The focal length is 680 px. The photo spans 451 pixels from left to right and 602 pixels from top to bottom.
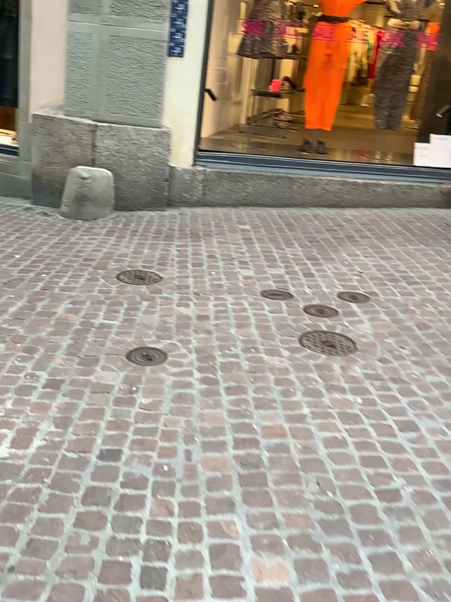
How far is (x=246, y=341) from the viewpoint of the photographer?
3468 mm

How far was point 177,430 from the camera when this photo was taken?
8.59ft

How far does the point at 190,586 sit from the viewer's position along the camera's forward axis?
73.8 inches

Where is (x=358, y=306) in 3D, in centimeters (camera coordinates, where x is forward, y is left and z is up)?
(399, -77, -3)

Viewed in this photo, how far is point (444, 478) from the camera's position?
7.97ft

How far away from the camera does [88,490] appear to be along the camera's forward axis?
223 cm

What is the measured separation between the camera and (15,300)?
3819 mm

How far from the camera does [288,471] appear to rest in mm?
2404

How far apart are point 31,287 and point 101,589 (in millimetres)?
2485

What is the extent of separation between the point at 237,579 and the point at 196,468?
1.72ft

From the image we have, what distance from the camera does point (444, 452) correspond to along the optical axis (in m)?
2.58

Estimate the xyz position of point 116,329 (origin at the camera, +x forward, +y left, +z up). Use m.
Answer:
(3.53, 0.57, -0.15)

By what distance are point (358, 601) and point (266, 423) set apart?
0.91m

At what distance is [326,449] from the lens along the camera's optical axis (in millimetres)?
2552

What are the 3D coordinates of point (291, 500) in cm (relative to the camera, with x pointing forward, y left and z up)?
(226, -21, -64)

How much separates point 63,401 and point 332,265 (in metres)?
2.44
